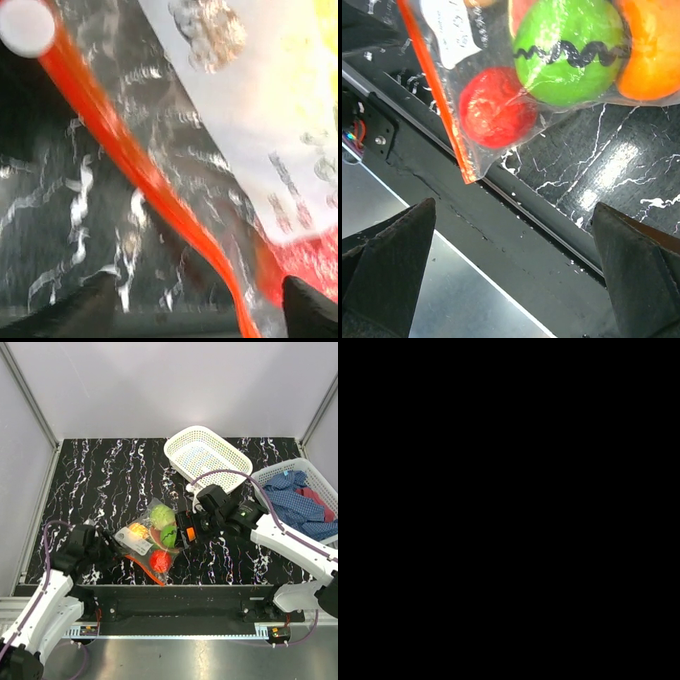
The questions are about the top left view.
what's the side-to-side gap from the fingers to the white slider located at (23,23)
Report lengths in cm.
Left: 5.0 cm
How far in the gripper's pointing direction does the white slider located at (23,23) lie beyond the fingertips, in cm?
About 3.4 cm
